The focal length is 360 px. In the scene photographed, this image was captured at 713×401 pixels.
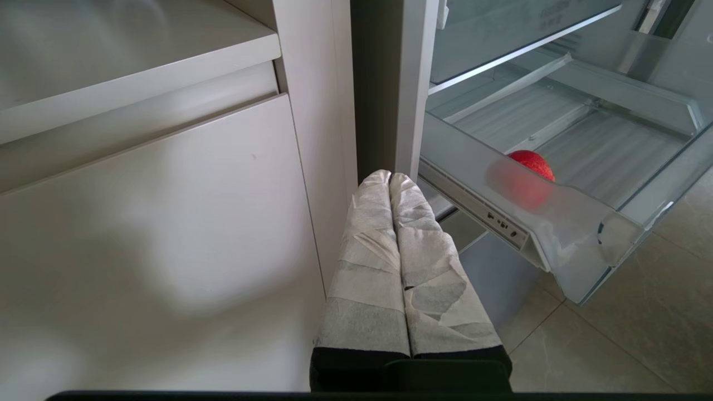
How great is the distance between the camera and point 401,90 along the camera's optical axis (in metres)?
0.36

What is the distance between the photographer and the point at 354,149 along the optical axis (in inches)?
15.70

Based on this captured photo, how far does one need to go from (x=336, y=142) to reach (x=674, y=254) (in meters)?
1.69

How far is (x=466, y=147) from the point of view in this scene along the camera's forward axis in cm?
45.6

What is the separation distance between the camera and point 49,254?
26.4 cm

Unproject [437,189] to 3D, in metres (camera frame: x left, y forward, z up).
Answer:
(-0.117, 0.511, 0.023)

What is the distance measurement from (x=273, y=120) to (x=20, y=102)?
0.16 m

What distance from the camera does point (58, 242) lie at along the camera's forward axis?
0.864ft

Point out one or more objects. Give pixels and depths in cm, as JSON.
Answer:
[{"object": "white cabinet", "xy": [167, 223], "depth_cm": 30.8}]

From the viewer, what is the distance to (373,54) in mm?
350

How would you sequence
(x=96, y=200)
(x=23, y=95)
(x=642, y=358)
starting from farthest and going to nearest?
(x=642, y=358) → (x=96, y=200) → (x=23, y=95)

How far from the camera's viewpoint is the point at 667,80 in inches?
23.74

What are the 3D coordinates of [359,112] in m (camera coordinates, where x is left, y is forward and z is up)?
(-0.007, 0.411, 0.104)

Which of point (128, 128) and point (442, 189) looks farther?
point (442, 189)

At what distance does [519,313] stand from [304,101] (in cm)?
122.7

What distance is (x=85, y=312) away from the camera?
311 mm

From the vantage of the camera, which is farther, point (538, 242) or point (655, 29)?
point (655, 29)

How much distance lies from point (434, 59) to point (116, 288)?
382mm
